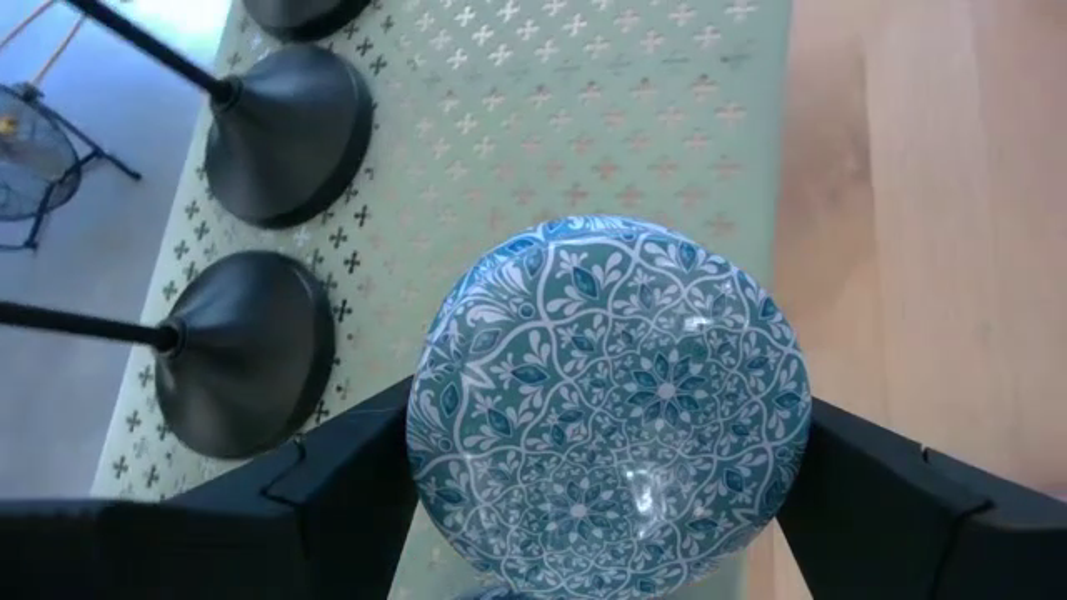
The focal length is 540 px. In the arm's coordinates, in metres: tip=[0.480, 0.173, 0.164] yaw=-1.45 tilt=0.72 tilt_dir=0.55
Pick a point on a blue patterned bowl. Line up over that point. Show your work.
Blue patterned bowl: at (609, 405)
Where the gripper would land: (588, 399)
Offset right in the picture ≈ 0.012 m
Offset up in the picture ≈ -0.004 m
Picture right, in the arm's axes = (cos(yaw), sin(yaw)) = (cos(-1.45), sin(-1.45)) = (0.121, -0.993)
Picture up, in the arm's axes = (-sin(yaw), cos(yaw)) = (0.993, 0.121)
Move = offset right * picture right + offset up * picture up = 0.012 * (0.121, -0.993) + (-0.004) * (0.993, 0.121) = (-0.003, -0.012) m
Target = tip + move = (0.480, 0.173) + (-0.003, -0.012) = (0.477, 0.161) m
Length of the move = sqrt((-0.003)^2 + (-0.012)^2) = 0.012 m
Already lined up (within 0.02 m)? 0.012 < 0.02, so yes
